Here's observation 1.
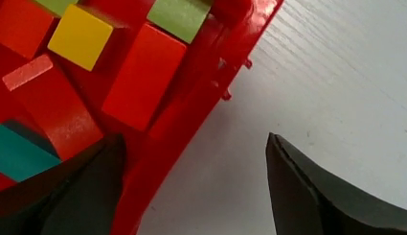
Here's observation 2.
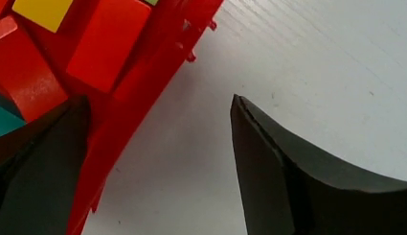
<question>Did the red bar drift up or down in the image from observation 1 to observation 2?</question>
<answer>up</answer>
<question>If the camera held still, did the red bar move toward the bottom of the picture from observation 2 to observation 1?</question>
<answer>yes</answer>
